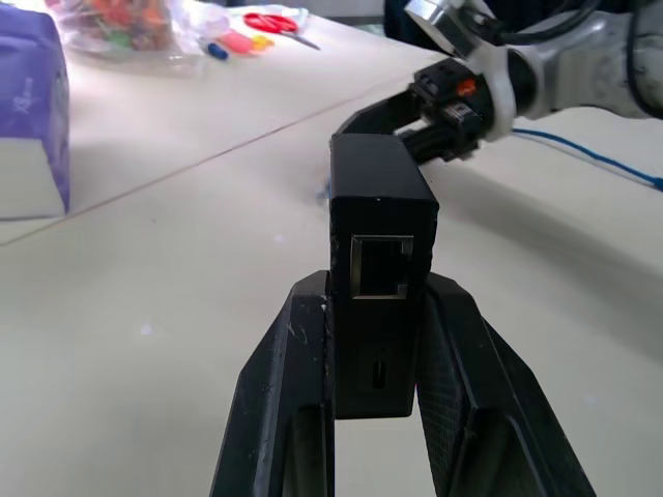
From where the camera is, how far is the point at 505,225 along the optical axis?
29.2cm

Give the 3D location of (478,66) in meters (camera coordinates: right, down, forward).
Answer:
(0.093, -0.118, 0.258)

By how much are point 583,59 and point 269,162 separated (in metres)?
0.222

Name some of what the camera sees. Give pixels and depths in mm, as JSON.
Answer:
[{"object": "small black box", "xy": [380, 269], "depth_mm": 80}]

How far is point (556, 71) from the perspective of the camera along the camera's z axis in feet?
0.845

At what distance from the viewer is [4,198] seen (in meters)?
0.218

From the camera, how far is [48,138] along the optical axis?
0.207 m

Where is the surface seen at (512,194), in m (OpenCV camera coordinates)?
(0.146, -0.046, 0.330)

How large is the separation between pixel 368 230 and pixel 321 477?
0.139 feet

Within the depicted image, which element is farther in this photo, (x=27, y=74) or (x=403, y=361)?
(x=27, y=74)

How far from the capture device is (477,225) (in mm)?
285

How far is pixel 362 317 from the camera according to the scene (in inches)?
3.27

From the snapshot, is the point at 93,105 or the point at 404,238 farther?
the point at 93,105

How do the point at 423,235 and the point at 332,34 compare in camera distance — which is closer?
the point at 423,235

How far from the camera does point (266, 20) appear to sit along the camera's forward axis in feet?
2.124

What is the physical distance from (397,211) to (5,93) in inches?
8.96

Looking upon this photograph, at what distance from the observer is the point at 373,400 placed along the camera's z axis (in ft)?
0.304

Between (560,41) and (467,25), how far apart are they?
0.060 metres
